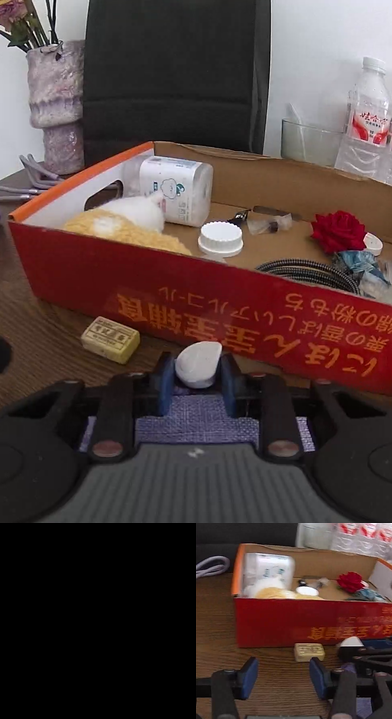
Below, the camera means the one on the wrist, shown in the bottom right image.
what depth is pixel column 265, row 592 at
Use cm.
Somewhere near 23 centimetres.

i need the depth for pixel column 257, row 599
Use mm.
I'd say 191 millimetres.

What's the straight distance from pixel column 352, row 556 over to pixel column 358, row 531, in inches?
That's roughly 4 inches.

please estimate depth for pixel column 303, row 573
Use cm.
Its depth is about 42 centimetres.

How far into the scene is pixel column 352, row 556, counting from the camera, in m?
Close to 0.42 metres.

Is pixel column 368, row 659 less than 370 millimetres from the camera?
yes

